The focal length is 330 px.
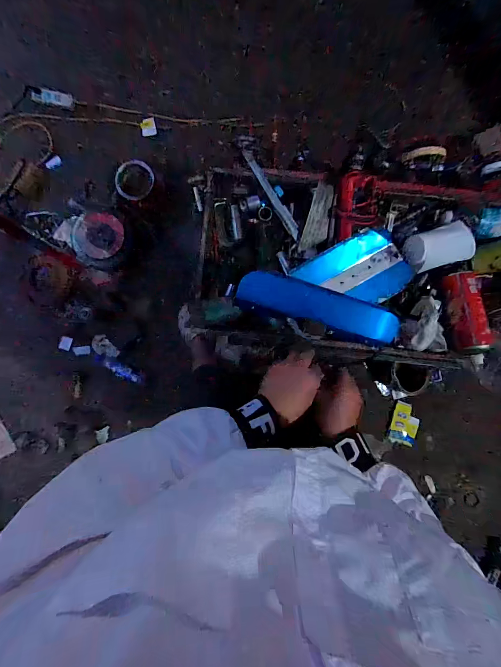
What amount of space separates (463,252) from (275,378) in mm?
512

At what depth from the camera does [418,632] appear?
8.02 inches

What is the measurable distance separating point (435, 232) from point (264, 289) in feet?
1.470

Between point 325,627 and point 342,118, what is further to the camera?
point 342,118

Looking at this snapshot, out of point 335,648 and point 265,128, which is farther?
point 265,128

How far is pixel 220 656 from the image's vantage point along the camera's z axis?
0.166m

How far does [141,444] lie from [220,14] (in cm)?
71.4

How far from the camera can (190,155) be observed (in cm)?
66.8

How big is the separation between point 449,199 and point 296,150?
34.4 centimetres

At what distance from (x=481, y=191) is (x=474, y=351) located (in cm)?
33.4

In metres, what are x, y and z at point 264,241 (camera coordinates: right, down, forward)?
(0.030, -0.200, 0.715)

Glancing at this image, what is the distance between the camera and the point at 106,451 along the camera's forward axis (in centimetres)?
33.4

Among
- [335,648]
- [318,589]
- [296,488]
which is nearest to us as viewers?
[335,648]

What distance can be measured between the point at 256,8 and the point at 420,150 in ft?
1.359

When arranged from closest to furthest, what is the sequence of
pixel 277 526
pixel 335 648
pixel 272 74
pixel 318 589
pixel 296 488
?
pixel 335 648
pixel 318 589
pixel 277 526
pixel 296 488
pixel 272 74

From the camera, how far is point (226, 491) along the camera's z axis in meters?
0.257

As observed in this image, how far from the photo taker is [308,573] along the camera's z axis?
0.222 metres

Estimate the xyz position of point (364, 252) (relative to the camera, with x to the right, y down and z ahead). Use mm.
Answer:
(234, -166, 665)

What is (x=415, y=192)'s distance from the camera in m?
0.706

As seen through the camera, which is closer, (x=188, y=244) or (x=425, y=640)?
(x=425, y=640)

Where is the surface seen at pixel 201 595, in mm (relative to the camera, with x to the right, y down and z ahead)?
(-28, 151, 187)

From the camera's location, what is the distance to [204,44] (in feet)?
1.934

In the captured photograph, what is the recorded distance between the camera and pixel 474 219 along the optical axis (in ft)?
2.210
